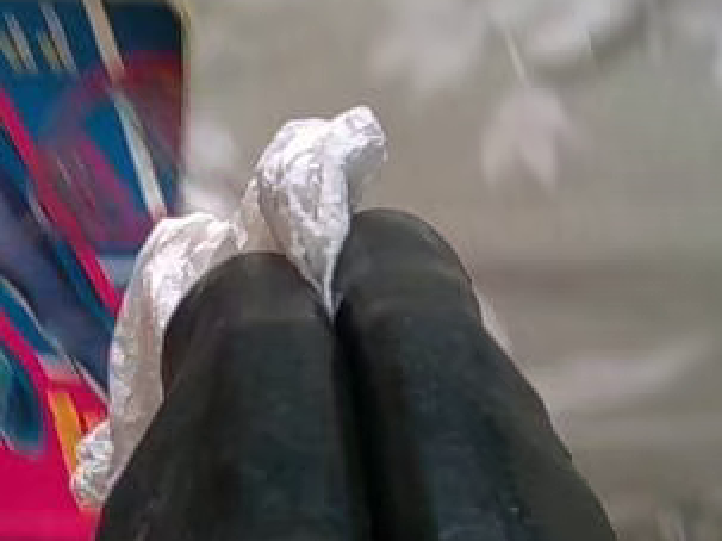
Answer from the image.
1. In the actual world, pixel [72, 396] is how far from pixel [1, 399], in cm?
The distance of pixel [72, 396] from pixel [1, 399] is about 1.8 cm.
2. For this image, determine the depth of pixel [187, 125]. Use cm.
In this image, the depth of pixel [187, 125] is roughly 24.7 cm.
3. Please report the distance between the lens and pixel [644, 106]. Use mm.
From where the picture was taken, pixel [644, 106] is about 281 mm away.
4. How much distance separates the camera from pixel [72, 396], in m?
The depth of pixel [72, 396] is 0.233 m.
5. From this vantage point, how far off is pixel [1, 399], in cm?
From the viewpoint of this photo, pixel [1, 399] is 23.0 cm away.
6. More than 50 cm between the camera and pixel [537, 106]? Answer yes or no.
no
